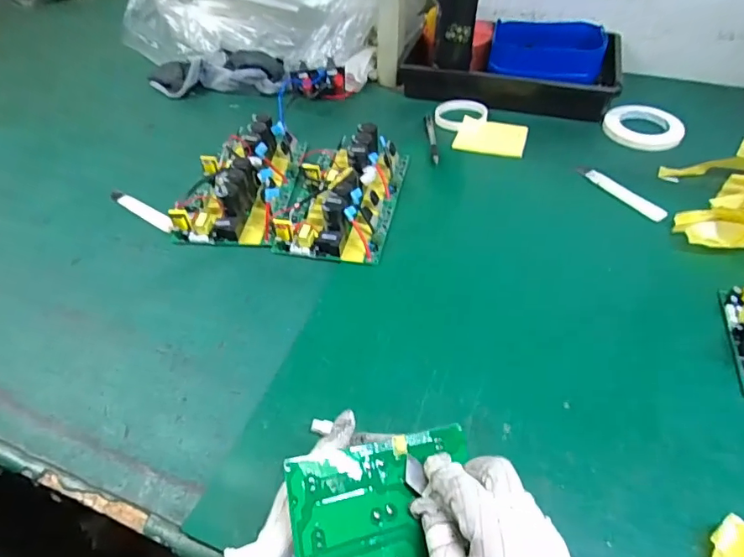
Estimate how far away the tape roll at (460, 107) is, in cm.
80.9
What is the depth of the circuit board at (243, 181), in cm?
66.2
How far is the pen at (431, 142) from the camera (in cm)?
76.1
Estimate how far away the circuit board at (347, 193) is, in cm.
63.8
